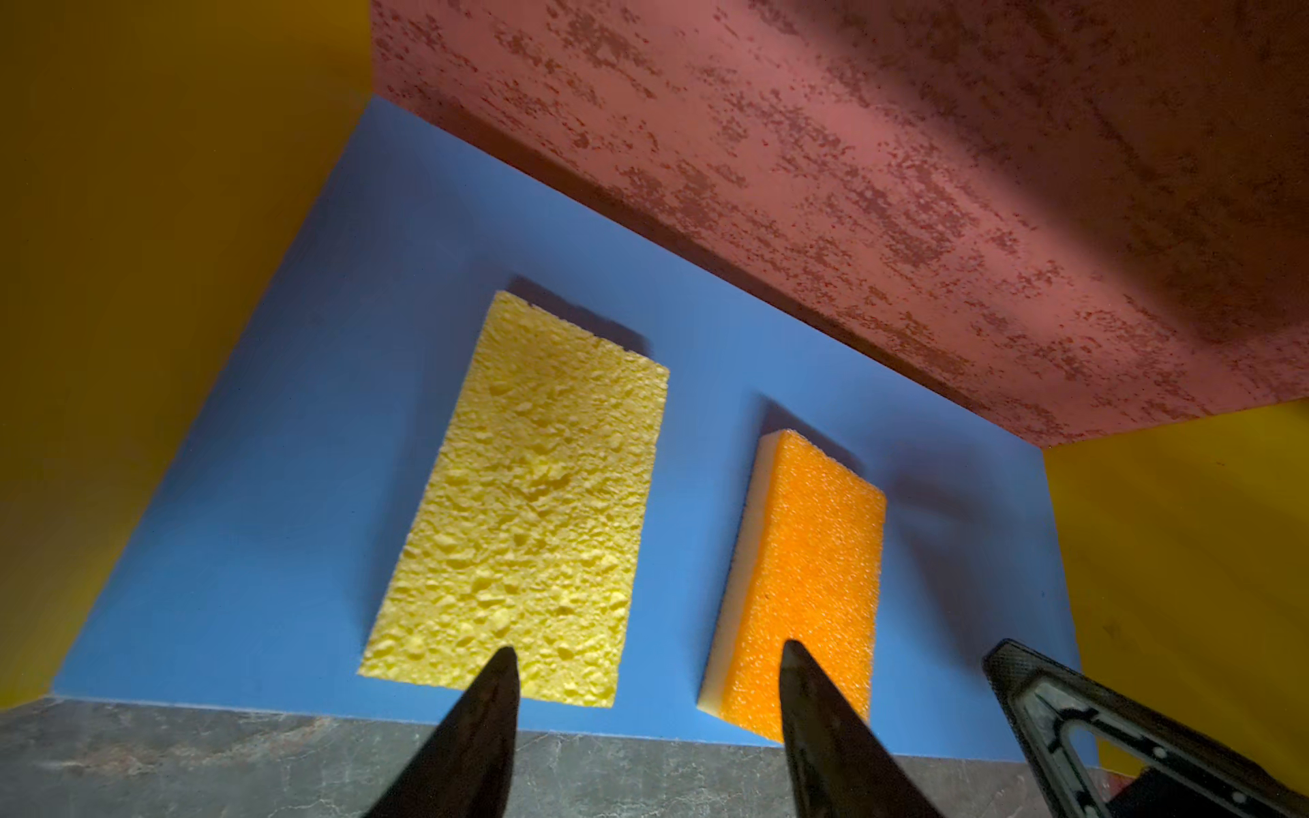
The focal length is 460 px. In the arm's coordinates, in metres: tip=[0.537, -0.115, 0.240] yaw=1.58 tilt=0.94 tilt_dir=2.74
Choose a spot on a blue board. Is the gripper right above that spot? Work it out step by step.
Blue board: pixel (234, 611)
Spot straight below the gripper: (556, 641)
Offset right in the picture ≈ -0.087 m
Offset up in the picture ≈ 0.009 m
Picture right, in the arm's axes = (cos(yaw), sin(yaw)) = (cos(1.58), sin(1.58)) = (-0.009, 1.000)
Picture up, in the arm's axes = (-sin(yaw), cos(yaw)) = (-1.000, -0.009)
Move = offset right × picture right + offset up × picture up = -0.087 × (-0.009, 1.000) + 0.009 × (-1.000, -0.009) = (-0.008, -0.087) m
New position = tip + move = (0.537, -0.115) + (-0.008, -0.087) = (0.529, -0.202) m
Length of the move = √((-0.008)² + (-0.087)²) = 0.087 m
Lined up (within 0.02 m)? 0.087 ≥ 0.02, so no
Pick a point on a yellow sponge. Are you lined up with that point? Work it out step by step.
Yellow sponge: pixel (515, 569)
Spot straight below the gripper: (556, 641)
Offset right in the picture ≈ -0.015 m
Offset up in the picture ≈ 0.020 m
Picture right, in the arm's axes = (cos(yaw), sin(yaw)) = (cos(1.58), sin(1.58)) = (-0.009, 1.000)
Picture up, in the arm's axes = (-sin(yaw), cos(yaw)) = (-1.000, -0.009)
Move = offset right × picture right + offset up × picture up = -0.015 × (-0.009, 1.000) + 0.020 × (-1.000, -0.009) = (-0.020, -0.015) m
New position = tip + move = (0.537, -0.115) + (-0.020, -0.015) = (0.517, -0.130) m
Length of the move = √((-0.020)² + (-0.015)²) = 0.025 m
Lined up (within 0.02 m)? 0.025 ≥ 0.02, so no
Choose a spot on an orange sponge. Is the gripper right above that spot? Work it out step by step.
Orange sponge: pixel (806, 560)
Spot straight below the gripper: (556, 641)
Offset right in the picture ≈ 0.107 m
Offset up in the picture ≈ 0.025 m
Picture right, in the arm's axes = (cos(yaw), sin(yaw)) = (cos(1.58), sin(1.58)) = (-0.009, 1.000)
Picture up, in the arm's axes = (-sin(yaw), cos(yaw)) = (-1.000, -0.009)
Move = offset right × picture right + offset up × picture up = 0.107 × (-0.009, 1.000) + 0.025 × (-1.000, -0.009) = (-0.026, 0.107) m
New position = tip + move = (0.537, -0.115) + (-0.026, 0.107) = (0.511, -0.008) m
Length of the move = √((-0.026)² + 0.107²) = 0.110 m
Lined up (within 0.02 m)? 0.110 ≥ 0.02, so no
